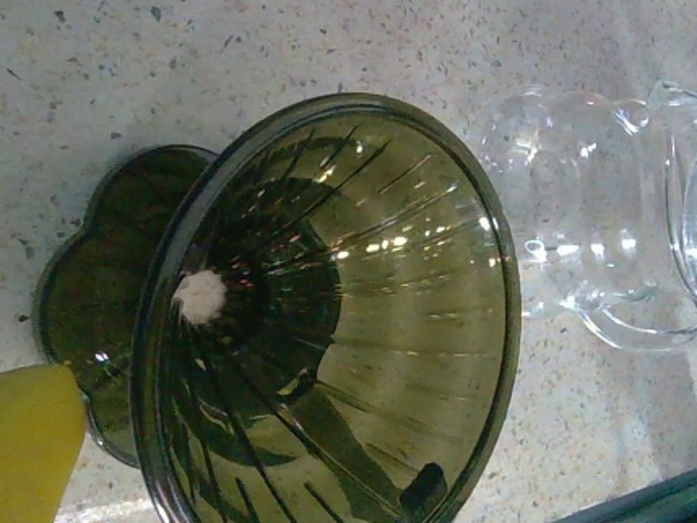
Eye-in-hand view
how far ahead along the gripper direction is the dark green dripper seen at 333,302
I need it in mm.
The dark green dripper seen at 333,302: 84 mm.
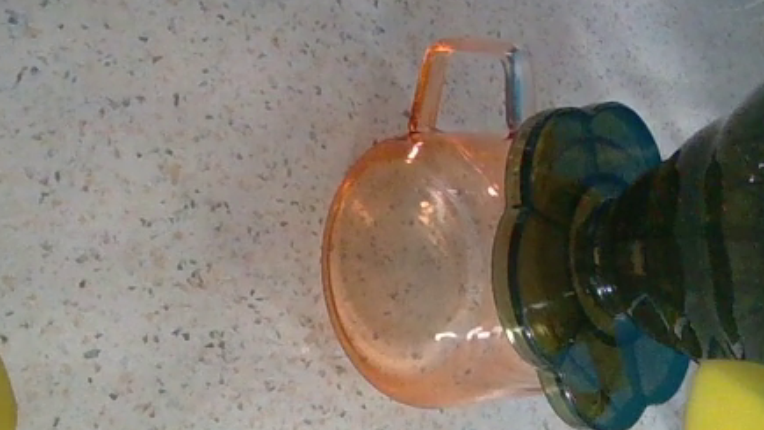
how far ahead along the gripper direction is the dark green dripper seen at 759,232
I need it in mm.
The dark green dripper seen at 759,232: 43 mm.
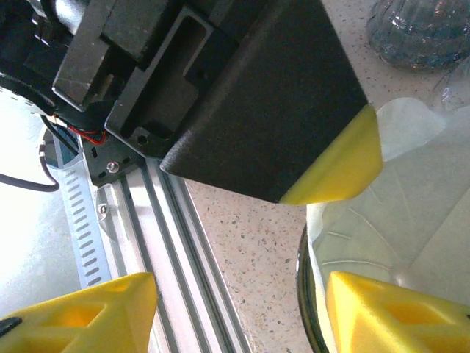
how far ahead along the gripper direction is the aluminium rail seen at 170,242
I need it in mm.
The aluminium rail seen at 170,242: 171 mm.
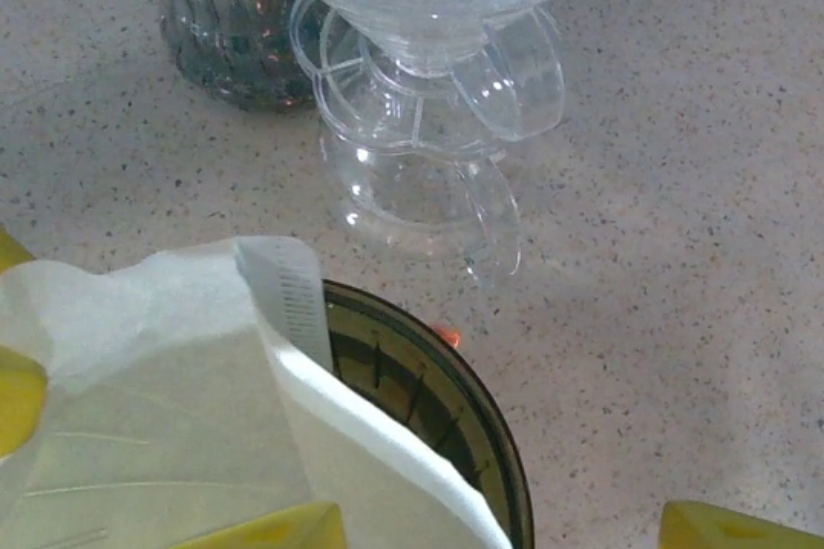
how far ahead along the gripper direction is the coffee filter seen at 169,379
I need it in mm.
The coffee filter seen at 169,379: 34 mm.
